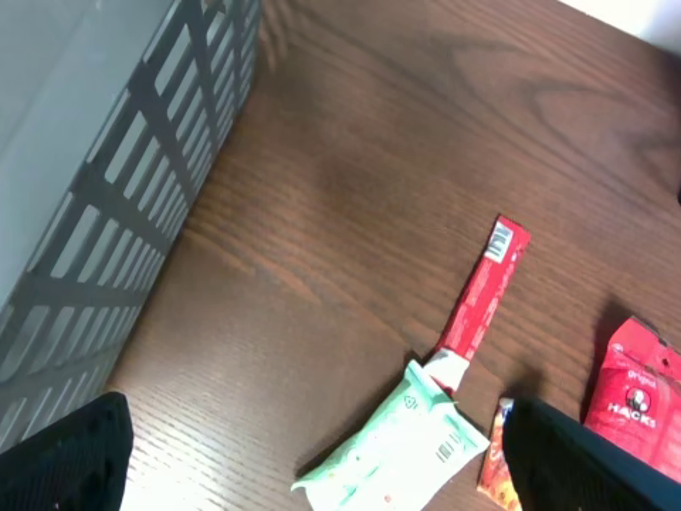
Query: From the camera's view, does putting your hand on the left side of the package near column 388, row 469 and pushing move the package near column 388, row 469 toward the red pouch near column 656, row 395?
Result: Yes.
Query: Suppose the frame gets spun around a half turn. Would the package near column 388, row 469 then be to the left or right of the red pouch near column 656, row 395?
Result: Right.
